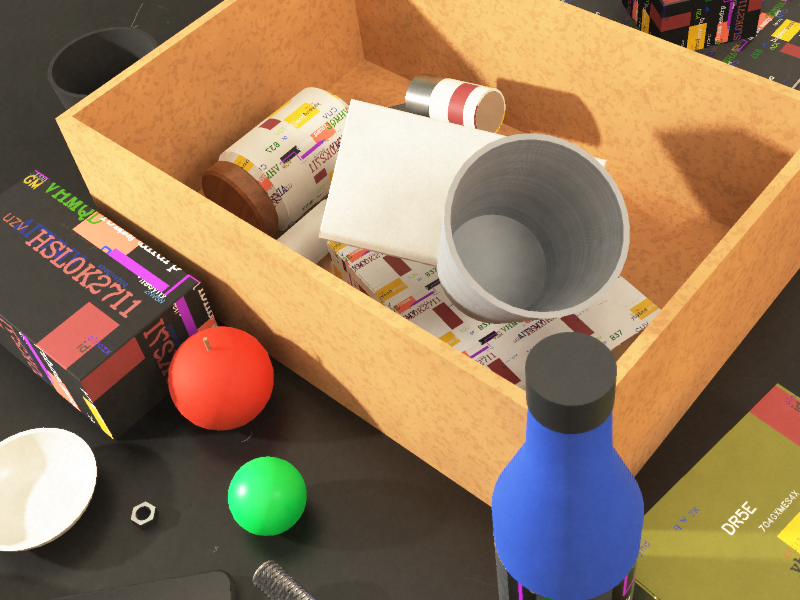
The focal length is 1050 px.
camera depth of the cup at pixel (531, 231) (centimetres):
56.4
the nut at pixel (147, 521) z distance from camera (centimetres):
58.3
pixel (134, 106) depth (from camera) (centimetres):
67.4
